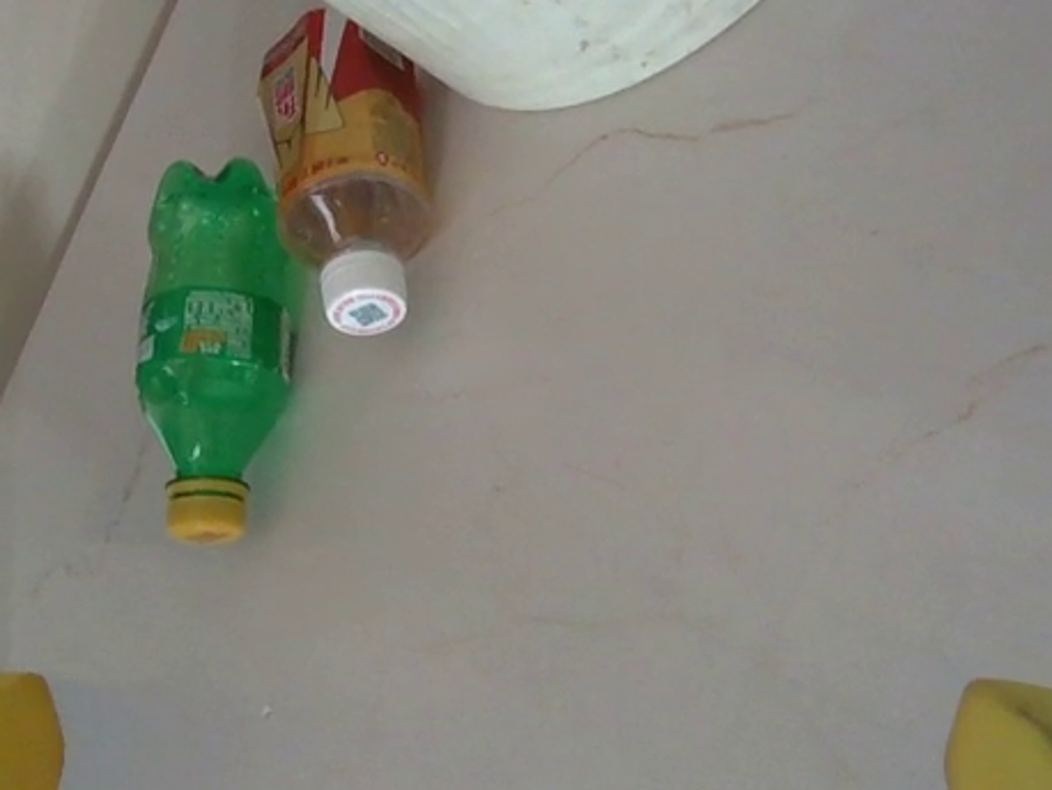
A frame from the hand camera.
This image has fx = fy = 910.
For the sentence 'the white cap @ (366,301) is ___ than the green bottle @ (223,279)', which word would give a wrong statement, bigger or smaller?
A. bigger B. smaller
A
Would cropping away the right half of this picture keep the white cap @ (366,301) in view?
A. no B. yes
B
